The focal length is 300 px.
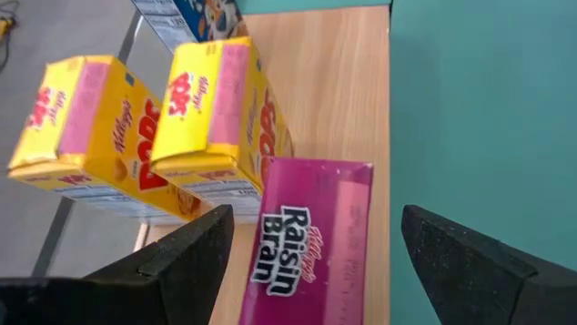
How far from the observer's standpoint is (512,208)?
24.3cm

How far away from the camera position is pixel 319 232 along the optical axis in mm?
103

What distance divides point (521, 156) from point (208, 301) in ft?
0.958

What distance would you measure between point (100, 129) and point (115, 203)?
55mm

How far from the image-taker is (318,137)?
0.255 m

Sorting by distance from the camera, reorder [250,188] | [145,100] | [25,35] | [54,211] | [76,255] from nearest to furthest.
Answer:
[250,188]
[145,100]
[76,255]
[54,211]
[25,35]

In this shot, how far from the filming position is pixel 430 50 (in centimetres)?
31.9

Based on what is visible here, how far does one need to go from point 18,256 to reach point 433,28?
1.776m

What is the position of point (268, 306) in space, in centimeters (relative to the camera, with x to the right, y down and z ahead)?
(-0.7, 4.8, 9.8)

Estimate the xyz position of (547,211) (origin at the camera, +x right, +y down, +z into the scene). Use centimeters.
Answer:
(21.3, 4.1, 23.7)

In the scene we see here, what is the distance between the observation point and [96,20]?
6.145 feet

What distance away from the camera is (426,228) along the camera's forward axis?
8.9cm

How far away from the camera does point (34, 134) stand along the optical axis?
0.481ft

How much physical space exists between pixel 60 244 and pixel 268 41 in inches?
58.12

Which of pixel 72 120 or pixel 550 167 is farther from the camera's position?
pixel 550 167

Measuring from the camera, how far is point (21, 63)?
1.858 meters

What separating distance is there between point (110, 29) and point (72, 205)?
111.2cm

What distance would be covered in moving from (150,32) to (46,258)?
50.37 inches

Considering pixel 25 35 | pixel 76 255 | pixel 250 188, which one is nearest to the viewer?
pixel 250 188

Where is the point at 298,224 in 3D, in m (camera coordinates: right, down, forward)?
(0.003, 0.022, 0.106)

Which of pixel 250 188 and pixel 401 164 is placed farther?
pixel 401 164

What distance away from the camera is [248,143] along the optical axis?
5.57 inches

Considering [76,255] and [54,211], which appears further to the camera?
[54,211]
